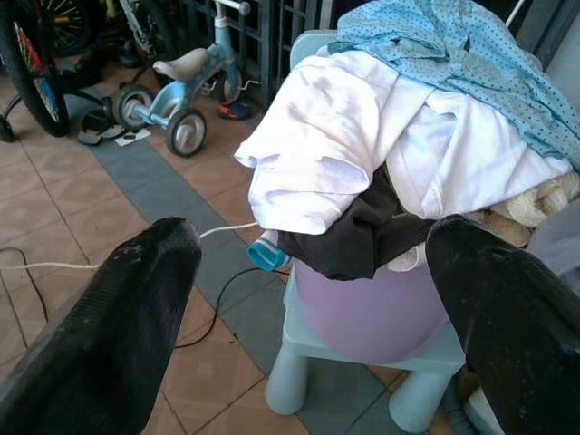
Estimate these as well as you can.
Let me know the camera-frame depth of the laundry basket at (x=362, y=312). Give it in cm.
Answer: Around 47.0 cm.
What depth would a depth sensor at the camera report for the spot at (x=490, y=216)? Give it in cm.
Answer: That's 33.4 cm.
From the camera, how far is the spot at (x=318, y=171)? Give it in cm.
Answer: I'd say 29.7 cm.
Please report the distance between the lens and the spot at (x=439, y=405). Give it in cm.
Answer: About 83.6 cm.
